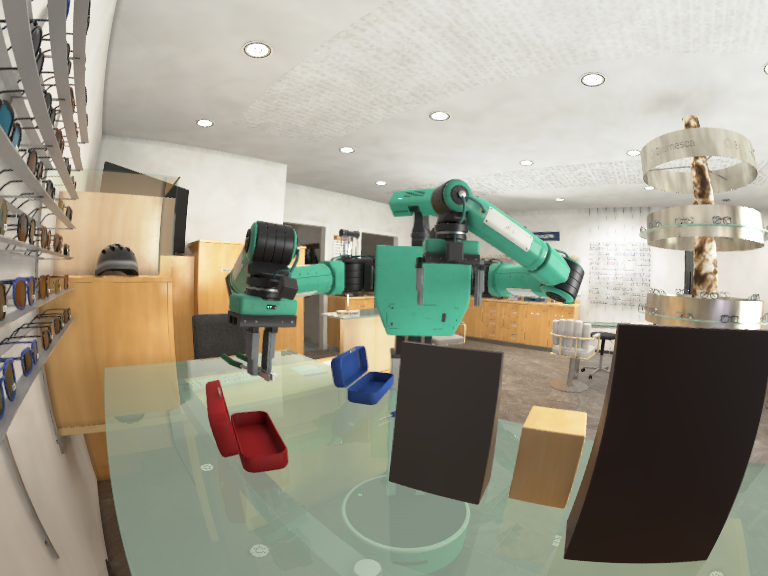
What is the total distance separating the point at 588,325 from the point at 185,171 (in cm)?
475.9

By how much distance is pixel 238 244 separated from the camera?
307.0cm

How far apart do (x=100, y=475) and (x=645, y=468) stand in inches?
97.43

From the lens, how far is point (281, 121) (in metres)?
2.715

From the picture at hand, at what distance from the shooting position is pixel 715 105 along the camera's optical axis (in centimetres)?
134.8

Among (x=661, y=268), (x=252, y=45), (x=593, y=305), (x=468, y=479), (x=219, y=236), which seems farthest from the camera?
(x=593, y=305)

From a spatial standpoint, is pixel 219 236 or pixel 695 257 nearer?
pixel 695 257

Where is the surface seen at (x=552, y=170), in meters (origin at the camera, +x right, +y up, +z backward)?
(2.113, 1.474, -3.670)

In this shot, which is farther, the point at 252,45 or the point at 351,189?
the point at 351,189

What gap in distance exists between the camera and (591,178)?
3.712m

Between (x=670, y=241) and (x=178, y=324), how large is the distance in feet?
14.425

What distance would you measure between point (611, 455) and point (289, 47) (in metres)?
2.282

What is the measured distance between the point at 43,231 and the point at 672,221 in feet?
8.737

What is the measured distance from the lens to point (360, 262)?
1.136 m

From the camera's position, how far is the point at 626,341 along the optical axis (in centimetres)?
23.5

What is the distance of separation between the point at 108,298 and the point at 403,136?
2.933m

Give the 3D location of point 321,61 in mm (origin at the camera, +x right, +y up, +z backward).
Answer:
(-406, 1471, -1811)

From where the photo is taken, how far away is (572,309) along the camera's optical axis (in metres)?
5.152

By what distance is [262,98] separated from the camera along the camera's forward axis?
225.3cm

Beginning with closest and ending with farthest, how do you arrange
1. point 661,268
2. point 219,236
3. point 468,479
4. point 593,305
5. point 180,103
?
point 468,479 → point 180,103 → point 219,236 → point 661,268 → point 593,305

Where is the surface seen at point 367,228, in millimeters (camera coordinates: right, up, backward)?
(-305, 1099, -6126)

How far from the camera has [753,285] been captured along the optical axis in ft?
10.267
